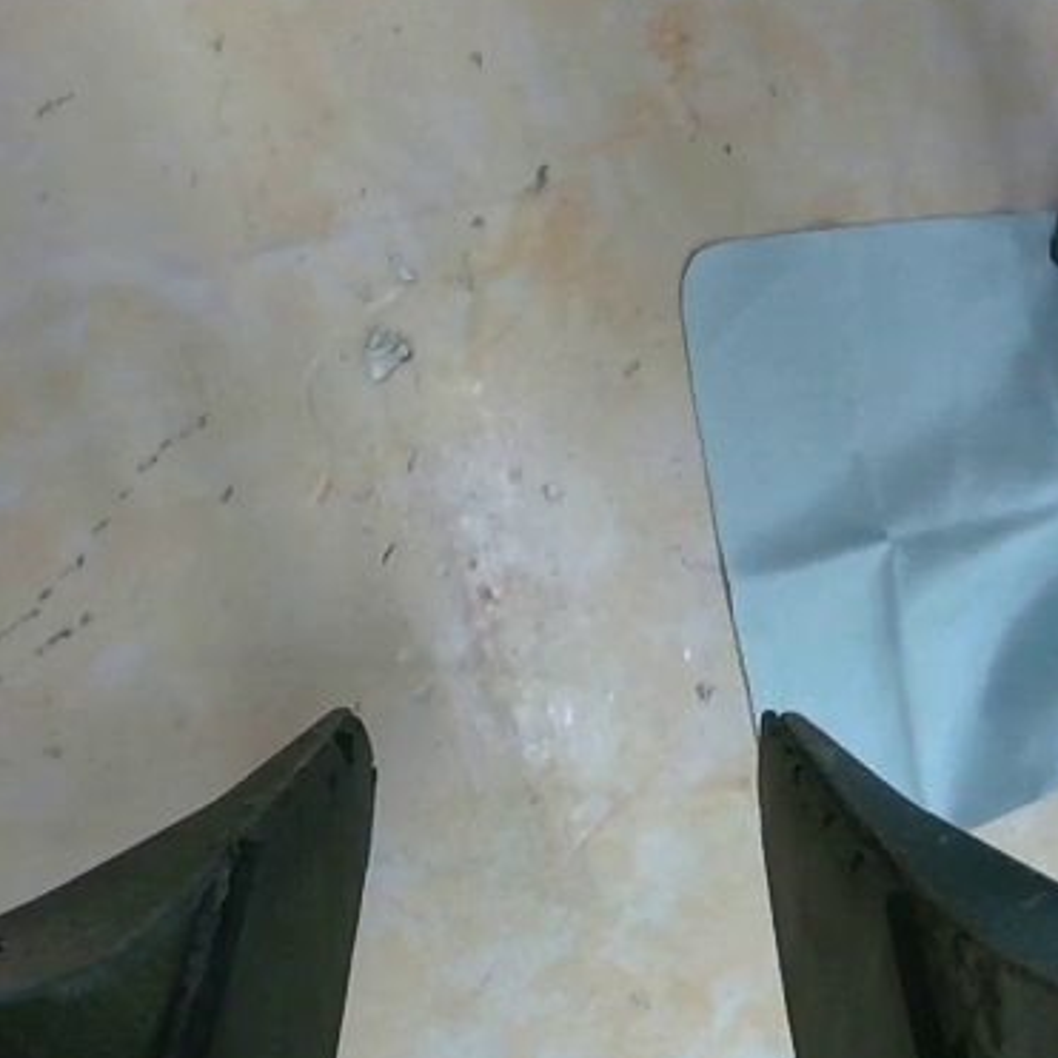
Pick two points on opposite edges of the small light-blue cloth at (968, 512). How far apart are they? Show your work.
Physical size ≈ 13.4 cm
Endpoints: (921, 222), (1016, 804)
Size in the image = √((1016 − 921)² + (804 − 222)²) = 590 px
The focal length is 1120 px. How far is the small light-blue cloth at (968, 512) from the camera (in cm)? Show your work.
Distance from the camera = focal length × physical size / size in the image = 1120 × 13.4 / 590 = 25.4 cm
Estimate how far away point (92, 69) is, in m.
0.168
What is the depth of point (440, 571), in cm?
19.8
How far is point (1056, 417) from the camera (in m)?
0.258
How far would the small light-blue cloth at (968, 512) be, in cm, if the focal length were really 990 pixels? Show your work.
Distance from the camera = focal length × physical size / size in the image = 990 × 13.4 / 590 = 22.5 cm
